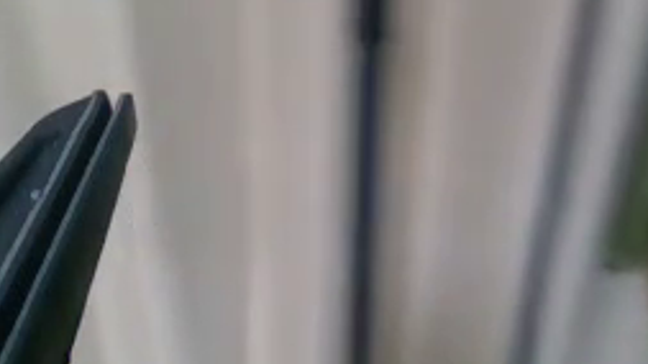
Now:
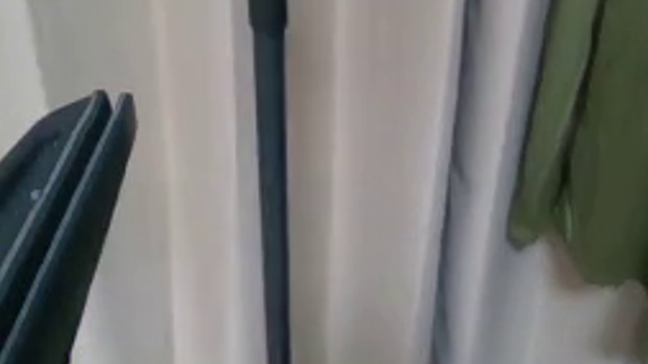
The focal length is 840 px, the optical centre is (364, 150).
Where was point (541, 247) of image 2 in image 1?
[642, 271]
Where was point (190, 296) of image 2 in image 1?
[270, 294]
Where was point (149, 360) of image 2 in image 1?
[226, 354]
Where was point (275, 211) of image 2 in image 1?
[365, 227]
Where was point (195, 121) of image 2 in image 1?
[288, 122]
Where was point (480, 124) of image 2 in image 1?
[584, 144]
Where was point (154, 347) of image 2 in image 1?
[232, 342]
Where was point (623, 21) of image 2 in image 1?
out of view
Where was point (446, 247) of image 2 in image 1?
[538, 267]
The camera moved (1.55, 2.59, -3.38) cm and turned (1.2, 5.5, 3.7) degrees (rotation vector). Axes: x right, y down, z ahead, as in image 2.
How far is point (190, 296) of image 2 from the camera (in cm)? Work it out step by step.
Same point in image 1: (270, 294)
Lens distortion: small
Without the rotation = (270, 294) rotated by (-1.2, -5.5, -3.7) degrees = (197, 323)
Parallax in y = 323 - 296 = 27 px
Pixels from centre = 323 - 150 = 173 px
Depth = (focal length * move down - pixels from centre * move ahead) / parallax = (840 * 2.59 - 173 * (-3.38)) / 27 = (2175.6 - (-584.74)) / 27 = 2760.34 / 27 = 102.2 cm
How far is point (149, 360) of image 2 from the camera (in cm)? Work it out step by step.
Same point in image 1: (226, 354)
Lens distortion: small
Without the rotation = (226, 354) rotated by (-1.2, -5.5, -3.7) degrees = (155, 388)
Parallax in y = 388 - 360 = 28 px
Pixels from centre = 388 - 150 = 238 px
Depth = (focal length * move down - pixels from centre * move ahead) / parallax = (840 * 2.59 - 238 * (-3.38)) / 28 = (2175.6 - (-804.44)) / 28 = 2980.04 / 28 = 106.4 cm
